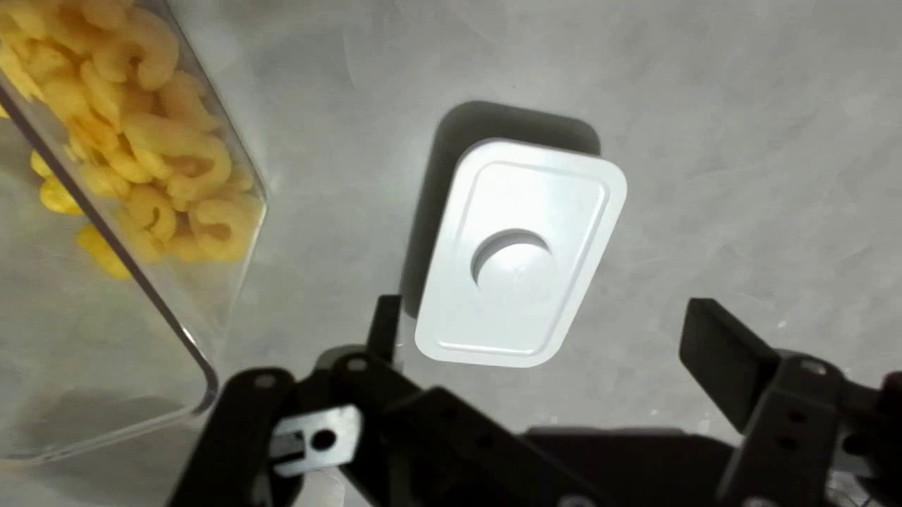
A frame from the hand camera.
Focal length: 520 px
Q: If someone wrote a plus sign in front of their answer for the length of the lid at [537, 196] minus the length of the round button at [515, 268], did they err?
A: no
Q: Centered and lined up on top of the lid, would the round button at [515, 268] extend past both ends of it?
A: no
